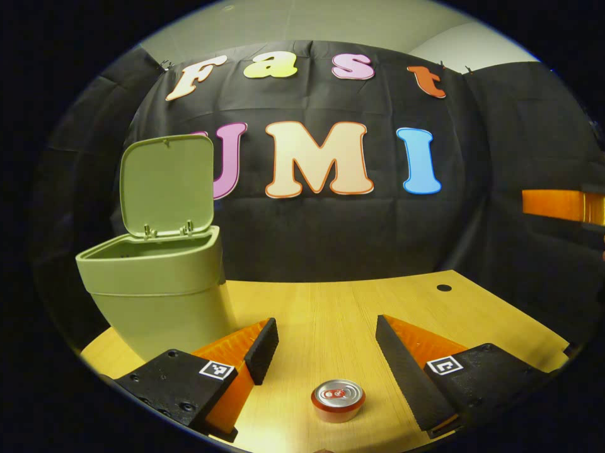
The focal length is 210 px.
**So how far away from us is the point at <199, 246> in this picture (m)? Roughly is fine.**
0.34 metres

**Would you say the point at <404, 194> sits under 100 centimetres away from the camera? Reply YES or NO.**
YES

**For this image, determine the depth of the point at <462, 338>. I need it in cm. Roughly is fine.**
27 centimetres

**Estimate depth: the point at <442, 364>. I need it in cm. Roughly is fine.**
5 centimetres

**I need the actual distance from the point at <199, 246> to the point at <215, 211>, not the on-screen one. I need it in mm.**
359 millimetres

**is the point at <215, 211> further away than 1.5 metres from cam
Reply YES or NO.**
NO

